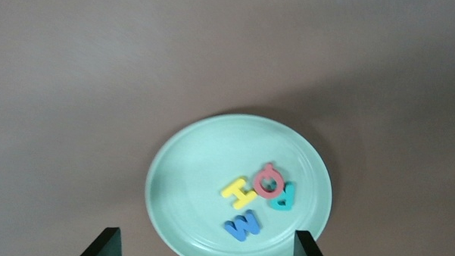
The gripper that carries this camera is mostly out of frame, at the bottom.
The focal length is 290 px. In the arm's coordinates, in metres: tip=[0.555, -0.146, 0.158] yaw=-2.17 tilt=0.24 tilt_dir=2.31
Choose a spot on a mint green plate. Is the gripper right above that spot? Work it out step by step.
Mint green plate: pixel (187, 176)
Going straight down, the gripper lands at: (225, 143)
Error right in the image ≈ -0.045 m
Error up in the image ≈ -0.040 m
Image right, in the arm's axes = (cos(yaw), sin(yaw)) = (cos(-2.17), sin(-2.17)) = (-0.564, -0.826)
Image up, in the arm's axes = (-sin(yaw), cos(yaw)) = (0.826, -0.564)
Move = error right * image right + error up * image up = -0.045 * (-0.564, -0.826) + (-0.040) * (0.826, -0.564) = (-0.008, 0.060) m
Target = tip + move = (0.555, -0.146) + (-0.008, 0.060) = (0.547, -0.086) m
Length of the move = sqrt((-0.008)^2 + 0.060^2) = 0.061 m
Lined up (within 0.02 m)? 0.061 >= 0.02, so no
